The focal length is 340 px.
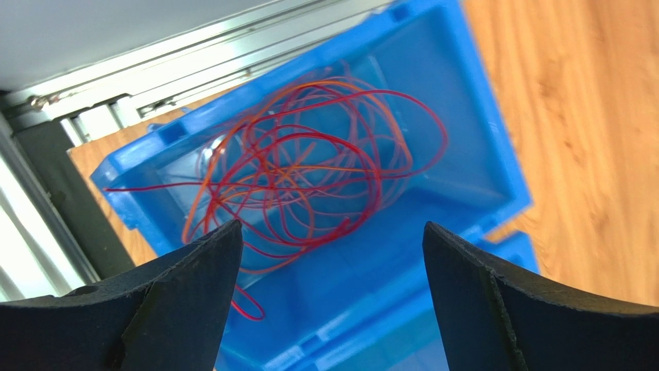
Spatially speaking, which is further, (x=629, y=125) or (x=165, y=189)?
(x=629, y=125)

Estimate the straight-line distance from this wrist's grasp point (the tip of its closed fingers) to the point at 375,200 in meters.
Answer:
0.165

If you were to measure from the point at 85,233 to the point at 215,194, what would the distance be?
109mm

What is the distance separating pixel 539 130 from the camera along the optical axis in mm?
351

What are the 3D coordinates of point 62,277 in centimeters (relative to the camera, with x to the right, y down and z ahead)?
(-21.3, 7.0, 25.9)

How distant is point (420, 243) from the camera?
0.746 feet

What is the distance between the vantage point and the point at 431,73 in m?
0.227

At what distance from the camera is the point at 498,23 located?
1.048 ft

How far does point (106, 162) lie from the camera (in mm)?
161

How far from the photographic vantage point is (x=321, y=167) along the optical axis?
292mm

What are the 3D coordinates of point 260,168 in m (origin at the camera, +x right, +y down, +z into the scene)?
(-0.062, -0.017, 0.278)

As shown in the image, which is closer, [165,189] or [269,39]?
[165,189]

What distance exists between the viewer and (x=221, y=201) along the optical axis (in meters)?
0.277

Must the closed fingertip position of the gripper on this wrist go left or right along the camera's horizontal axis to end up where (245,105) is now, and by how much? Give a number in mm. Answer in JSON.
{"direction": "left", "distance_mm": 45}

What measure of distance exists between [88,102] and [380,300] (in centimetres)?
28.1

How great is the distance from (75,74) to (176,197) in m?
0.138

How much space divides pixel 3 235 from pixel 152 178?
0.116 meters

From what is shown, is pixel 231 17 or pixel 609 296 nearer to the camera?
pixel 231 17

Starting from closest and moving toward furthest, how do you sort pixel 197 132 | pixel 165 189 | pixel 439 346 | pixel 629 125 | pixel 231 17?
pixel 197 132
pixel 165 189
pixel 231 17
pixel 439 346
pixel 629 125

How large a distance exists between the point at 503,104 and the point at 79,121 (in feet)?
1.248

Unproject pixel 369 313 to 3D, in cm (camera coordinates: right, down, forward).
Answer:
(2.2, 7.6, 20.4)

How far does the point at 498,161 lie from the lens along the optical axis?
21.5 cm

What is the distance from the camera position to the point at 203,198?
10.76 inches

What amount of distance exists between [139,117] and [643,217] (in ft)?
1.872

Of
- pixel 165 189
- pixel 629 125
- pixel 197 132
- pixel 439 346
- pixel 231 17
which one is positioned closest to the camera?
pixel 197 132

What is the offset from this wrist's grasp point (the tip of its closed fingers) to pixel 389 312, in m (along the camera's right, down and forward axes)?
(0.036, 0.059, 0.061)

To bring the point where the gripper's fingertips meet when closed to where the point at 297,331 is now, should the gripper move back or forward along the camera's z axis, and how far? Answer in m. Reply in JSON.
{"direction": "forward", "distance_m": 0.056}
